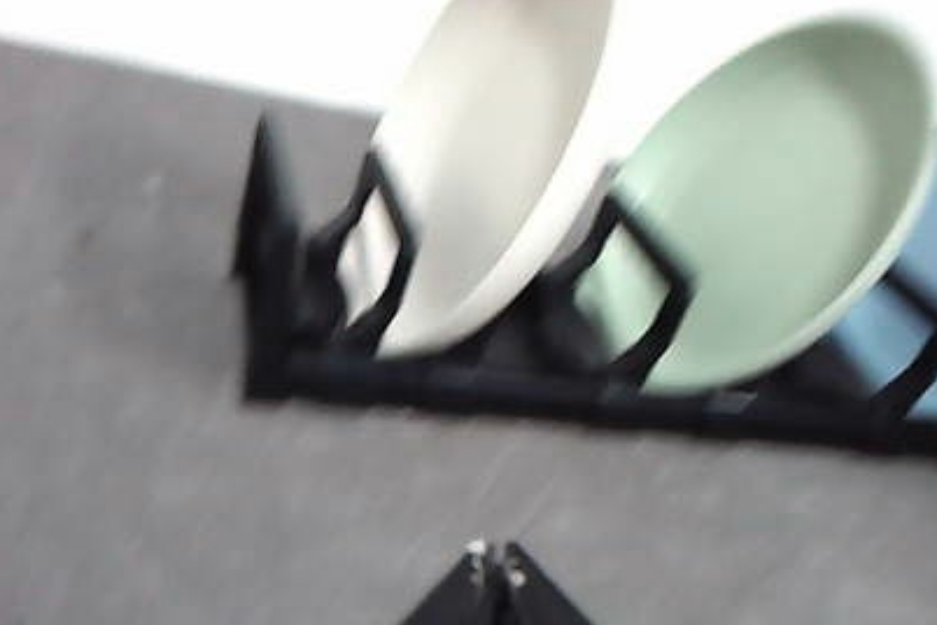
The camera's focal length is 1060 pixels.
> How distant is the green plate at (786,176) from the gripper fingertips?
43.1 cm.
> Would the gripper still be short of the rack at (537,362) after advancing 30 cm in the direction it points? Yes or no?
Yes.
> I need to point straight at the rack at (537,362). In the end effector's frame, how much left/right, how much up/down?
Right 2.1 cm / down 10.7 cm.
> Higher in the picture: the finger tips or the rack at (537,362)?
The rack at (537,362).
